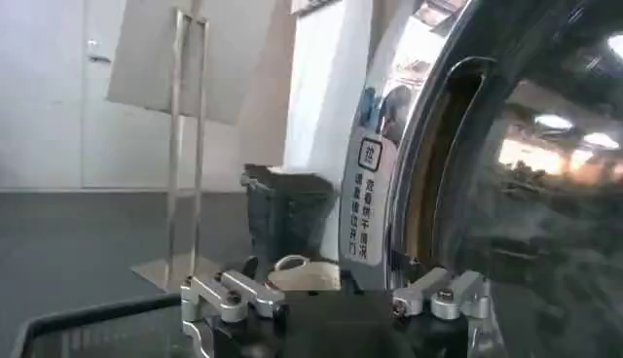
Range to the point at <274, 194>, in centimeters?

Looks like 144.3 cm.

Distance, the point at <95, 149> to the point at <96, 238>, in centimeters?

Approximately 137.1 cm.

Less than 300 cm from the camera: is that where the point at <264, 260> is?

Yep

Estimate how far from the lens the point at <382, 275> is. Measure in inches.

9.3 in, roughly.

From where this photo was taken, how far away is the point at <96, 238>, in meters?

Maybe 1.701 m.

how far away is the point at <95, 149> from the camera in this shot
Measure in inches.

That's 107.0 in.

